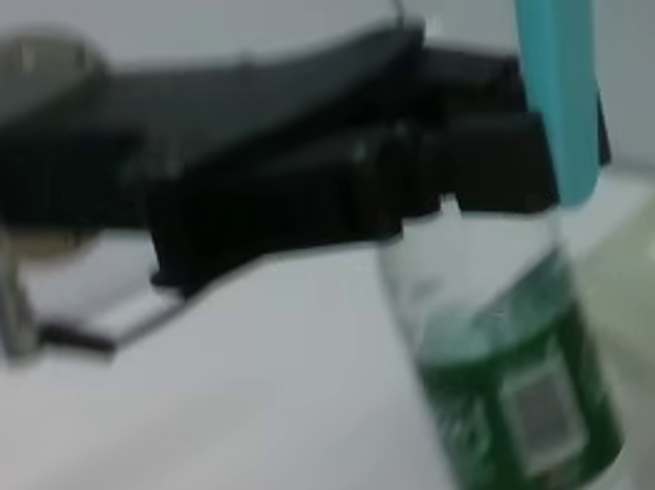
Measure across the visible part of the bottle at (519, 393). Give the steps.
Real span: about 5.4 cm
Endpoints: (434, 419), (599, 369)
Apparent span = sqrt((599 - 434)^2 + (419 - 369)^2) = 172 px
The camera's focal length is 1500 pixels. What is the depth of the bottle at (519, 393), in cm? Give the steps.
Distance = focal length * real span / apparent span = 1500 * 5.4 / 172 = 47.1 cm
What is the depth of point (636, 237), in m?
0.605
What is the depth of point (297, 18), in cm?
96.8
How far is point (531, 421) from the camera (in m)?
0.460
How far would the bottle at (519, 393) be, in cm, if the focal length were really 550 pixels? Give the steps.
Distance = focal length * real span / apparent span = 550 * 5.4 / 172 = 17.3 cm
